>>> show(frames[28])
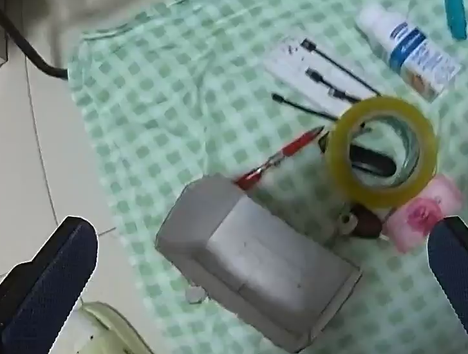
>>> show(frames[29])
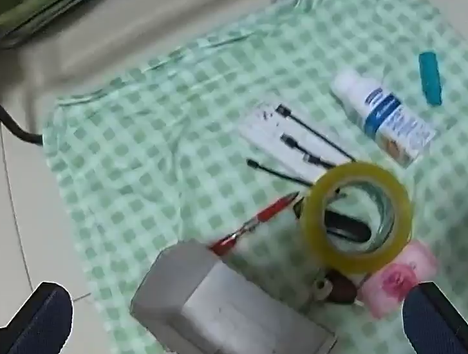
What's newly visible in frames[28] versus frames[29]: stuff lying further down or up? down
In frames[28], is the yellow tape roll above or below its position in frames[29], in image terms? above
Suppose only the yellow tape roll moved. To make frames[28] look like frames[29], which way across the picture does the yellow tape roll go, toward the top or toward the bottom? toward the bottom
